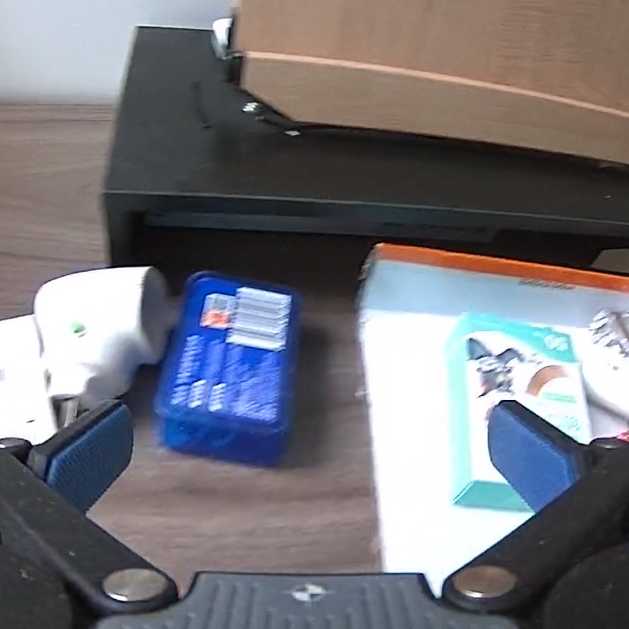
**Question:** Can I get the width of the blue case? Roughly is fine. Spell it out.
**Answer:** six centimetres

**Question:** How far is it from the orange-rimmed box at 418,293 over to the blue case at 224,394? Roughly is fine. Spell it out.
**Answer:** fourteen centimetres

